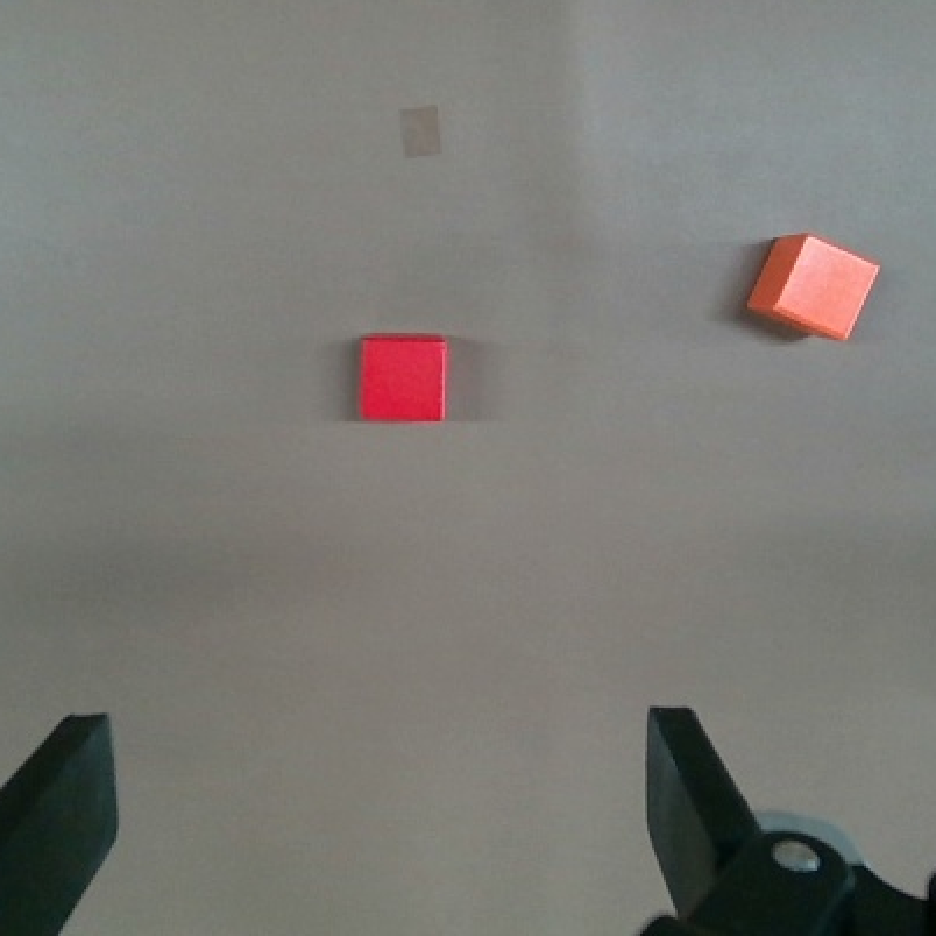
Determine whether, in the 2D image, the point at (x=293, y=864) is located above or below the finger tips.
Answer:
Below.
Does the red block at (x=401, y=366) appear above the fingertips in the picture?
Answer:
Yes.
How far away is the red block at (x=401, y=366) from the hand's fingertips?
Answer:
Approx. 0.374 metres.
